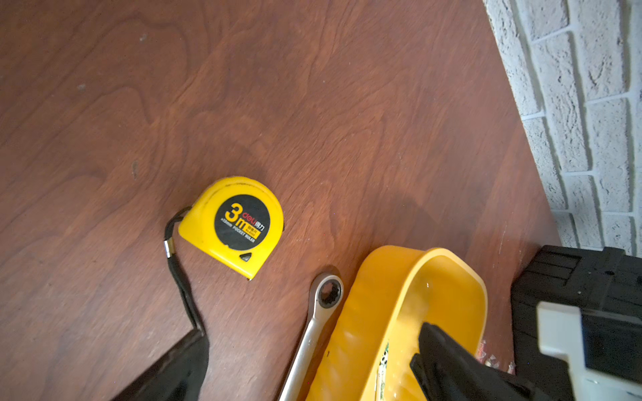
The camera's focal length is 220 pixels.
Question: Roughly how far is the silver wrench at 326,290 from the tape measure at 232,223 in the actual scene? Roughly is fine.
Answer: 0.12 m

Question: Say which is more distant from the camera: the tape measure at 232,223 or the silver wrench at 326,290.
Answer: The silver wrench

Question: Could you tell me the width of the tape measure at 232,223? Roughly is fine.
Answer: 0.06 m

